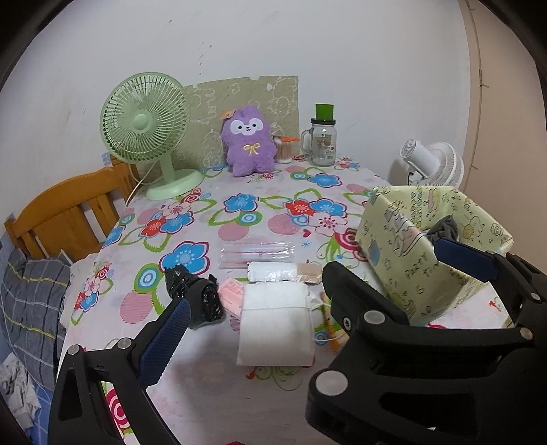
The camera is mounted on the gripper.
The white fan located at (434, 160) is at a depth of sixty centimetres.
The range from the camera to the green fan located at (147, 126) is thirty-three centimetres.
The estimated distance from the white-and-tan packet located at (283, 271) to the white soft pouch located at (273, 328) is eight centimetres.
